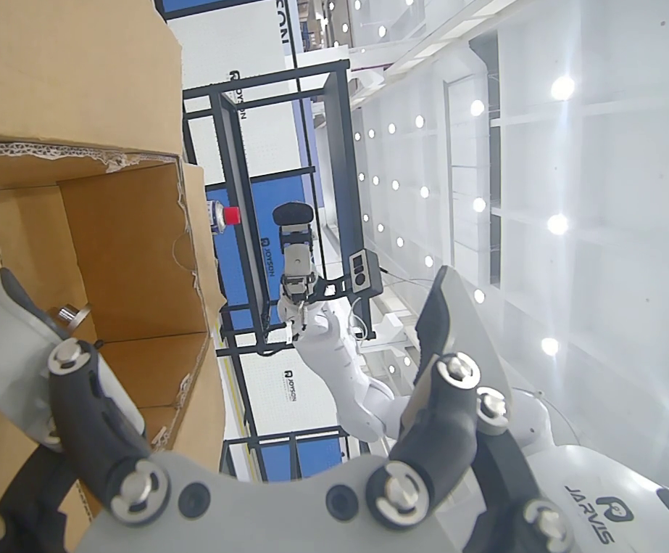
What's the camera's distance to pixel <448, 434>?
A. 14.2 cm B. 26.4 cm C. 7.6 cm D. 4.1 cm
C
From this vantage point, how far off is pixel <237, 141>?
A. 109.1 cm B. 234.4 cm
A
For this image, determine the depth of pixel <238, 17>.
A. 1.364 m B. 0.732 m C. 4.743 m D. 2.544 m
D
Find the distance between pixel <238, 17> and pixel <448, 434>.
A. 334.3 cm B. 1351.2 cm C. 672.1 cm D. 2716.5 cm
A
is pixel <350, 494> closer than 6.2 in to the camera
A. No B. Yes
B
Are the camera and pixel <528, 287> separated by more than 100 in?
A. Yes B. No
A
